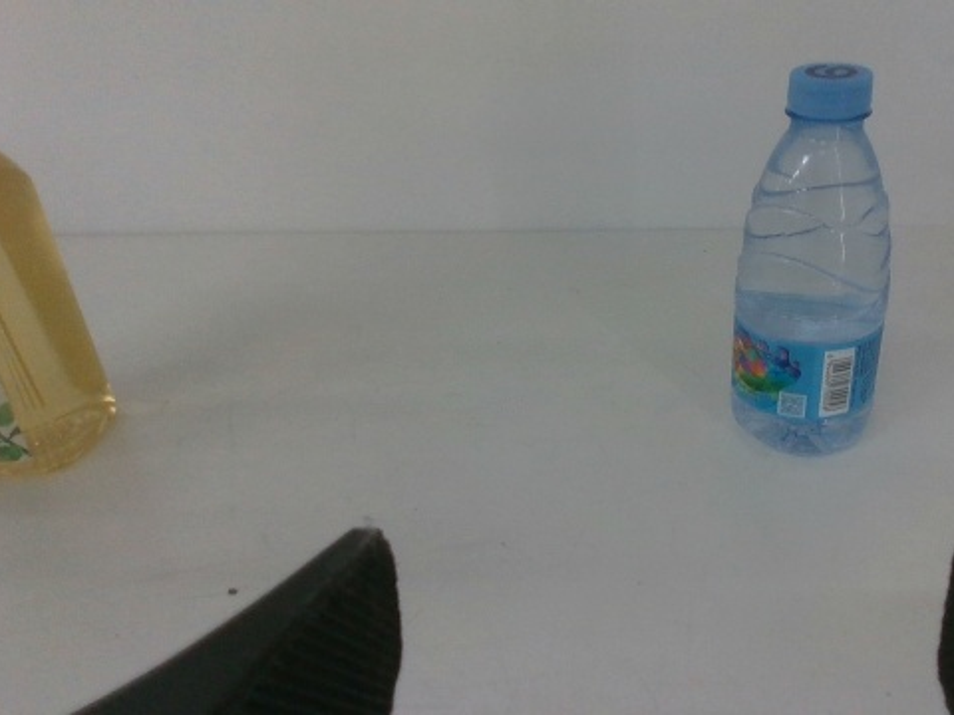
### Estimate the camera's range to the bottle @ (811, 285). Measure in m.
About 0.359 m

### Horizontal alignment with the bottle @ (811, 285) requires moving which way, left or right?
Right

